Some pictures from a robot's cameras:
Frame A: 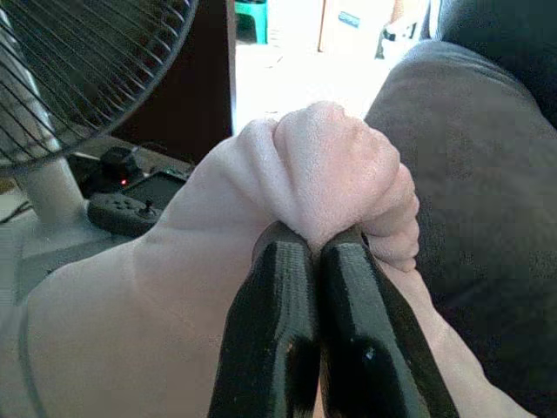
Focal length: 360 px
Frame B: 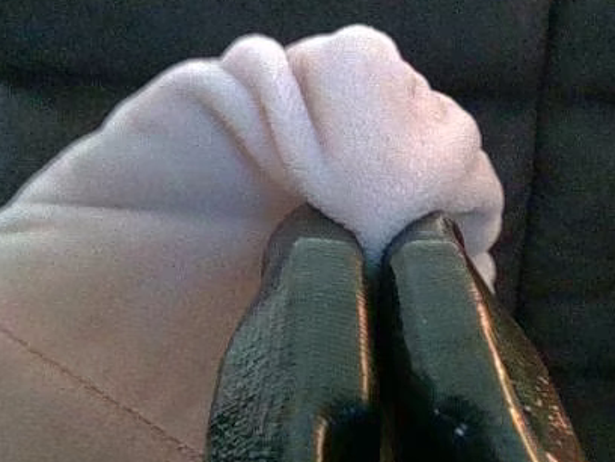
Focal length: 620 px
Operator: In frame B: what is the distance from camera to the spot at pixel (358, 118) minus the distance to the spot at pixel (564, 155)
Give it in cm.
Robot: -60.3
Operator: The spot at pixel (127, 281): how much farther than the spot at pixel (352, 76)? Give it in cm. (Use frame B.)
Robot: 2.9
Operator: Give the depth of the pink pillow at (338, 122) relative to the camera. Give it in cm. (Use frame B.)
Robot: 8.9
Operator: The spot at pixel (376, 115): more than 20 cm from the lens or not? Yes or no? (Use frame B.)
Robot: no
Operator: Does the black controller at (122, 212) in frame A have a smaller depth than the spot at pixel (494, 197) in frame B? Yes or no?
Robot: no
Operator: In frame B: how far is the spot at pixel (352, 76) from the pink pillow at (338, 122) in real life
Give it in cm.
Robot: 0.9
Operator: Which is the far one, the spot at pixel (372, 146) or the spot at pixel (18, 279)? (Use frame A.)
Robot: spot at pixel (18, 279)
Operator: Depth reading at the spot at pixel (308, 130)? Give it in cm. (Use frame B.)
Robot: 9.1
